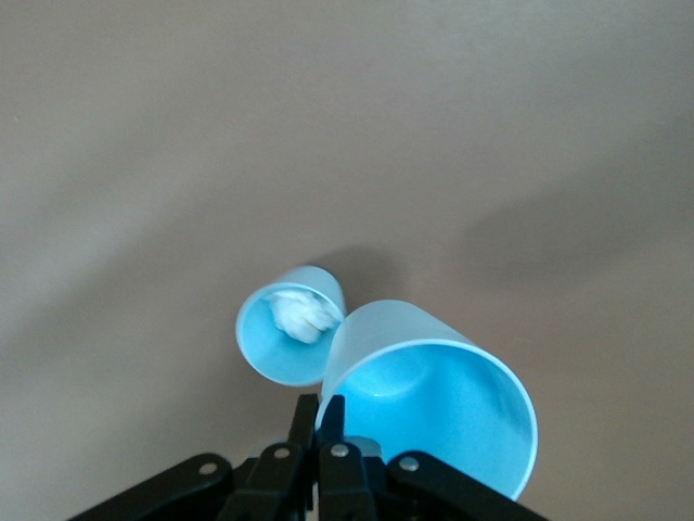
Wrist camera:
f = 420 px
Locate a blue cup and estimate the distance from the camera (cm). [434, 401], 21.4 centimeters
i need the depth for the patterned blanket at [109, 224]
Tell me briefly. I don't see a patterned blanket.
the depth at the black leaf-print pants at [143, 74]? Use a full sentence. I can't tell, because I don't see any black leaf-print pants.
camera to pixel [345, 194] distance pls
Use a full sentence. As far as I can tell, pixel [345, 194] is 33.8 centimeters from the camera.
